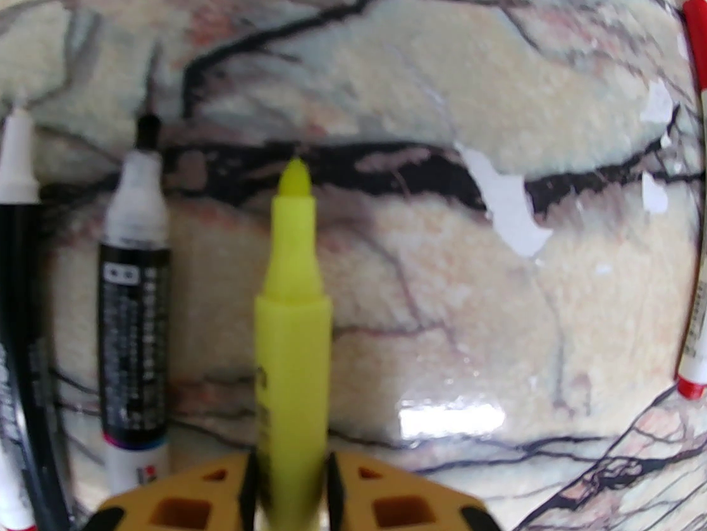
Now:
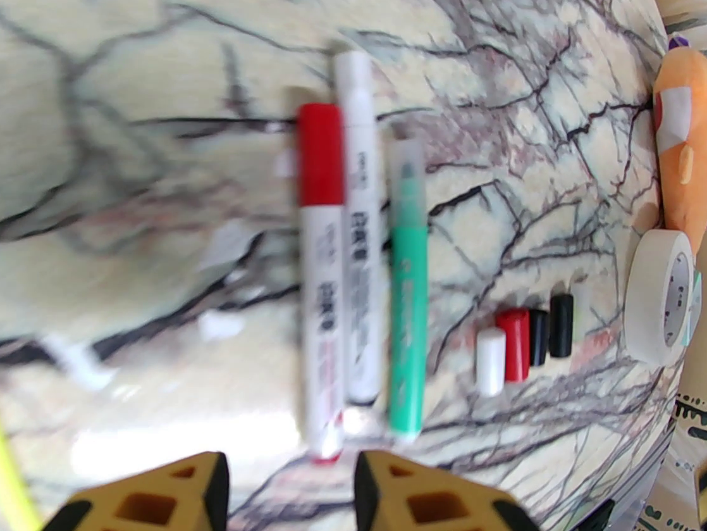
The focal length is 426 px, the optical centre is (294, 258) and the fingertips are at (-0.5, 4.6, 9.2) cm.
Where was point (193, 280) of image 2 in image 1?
[638, 130]
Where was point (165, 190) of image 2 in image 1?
[607, 18]
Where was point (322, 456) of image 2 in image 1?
[697, 384]
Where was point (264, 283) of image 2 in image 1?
[682, 160]
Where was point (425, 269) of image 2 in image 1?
out of view
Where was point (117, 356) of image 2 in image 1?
[556, 209]
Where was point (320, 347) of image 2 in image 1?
out of view
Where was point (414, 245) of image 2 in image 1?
out of view
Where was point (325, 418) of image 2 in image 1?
out of view
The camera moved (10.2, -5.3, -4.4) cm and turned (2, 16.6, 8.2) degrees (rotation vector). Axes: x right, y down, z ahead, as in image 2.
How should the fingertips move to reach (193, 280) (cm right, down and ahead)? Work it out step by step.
In image 1: (638, 130)
Lens distortion: too large to triangulate
Estimated depth ≈ 15.2 cm
Right of the camera = (x - centre x) * depth / focal length = (193 - 294) * 15.2 / 426 = -3.6 cm
Down from the camera = (y - centre y) * depth / focal length = (280 - 258) * 15.2 / 426 = 0.8 cm
Offset = (right, down, depth) - fingertips = (-3.6, 0.8, 15.2) - (-0.5, 4.6, 9.2) = (-3.1, -3.8, 6.0) cm
Between the fingers? no
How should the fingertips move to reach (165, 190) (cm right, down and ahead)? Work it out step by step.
In image 1: (607, 18)
Lens distortion: too large to triangulate
Estimated depth ≈ 14.7 cm
Right of the camera ≈ -4.7 cm
Down from the camera ≈ -2.5 cm
Offset = (right, down, depth) - fingertips = (-4.7, -2.5, 14.7) - (-0.5, 4.6, 9.2) = (-4.2, -7.1, 5.5) cm
Between the fingers? no
